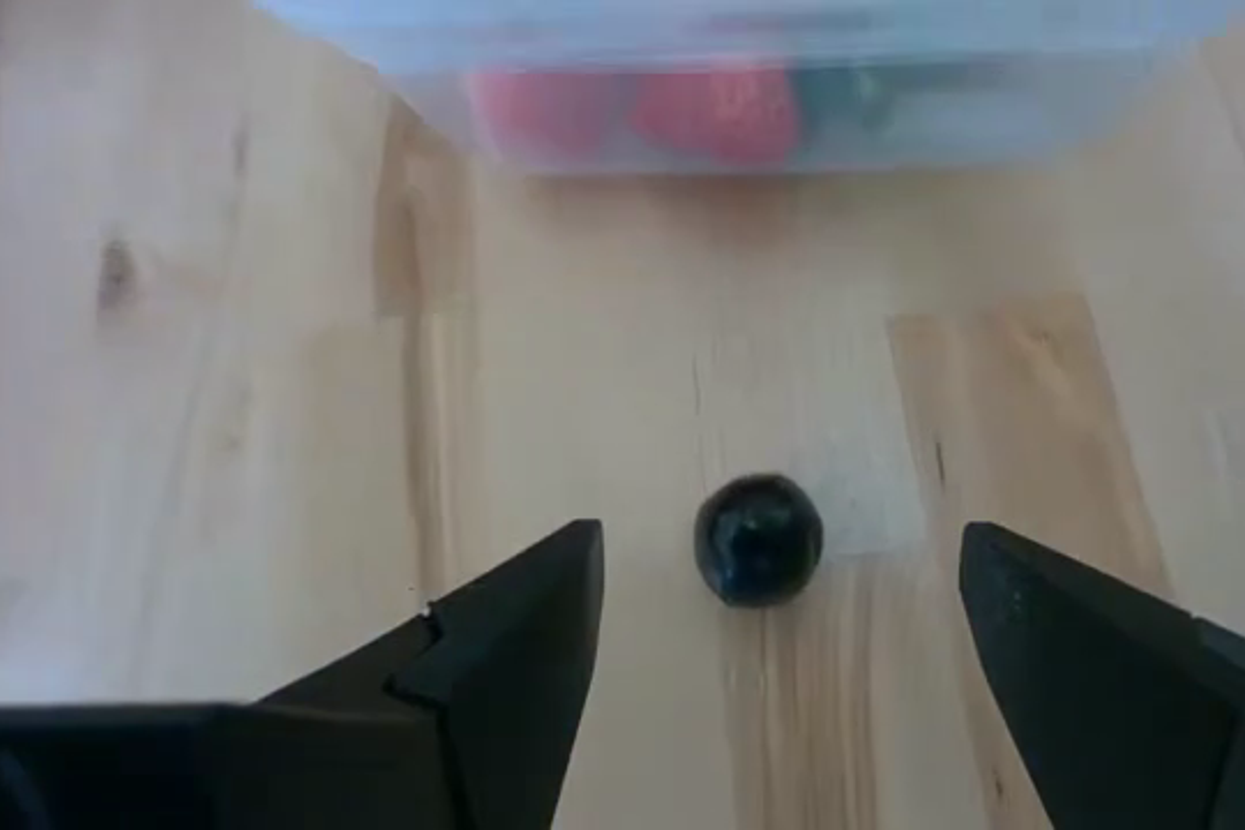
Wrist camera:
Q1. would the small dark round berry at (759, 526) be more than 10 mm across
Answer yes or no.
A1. yes

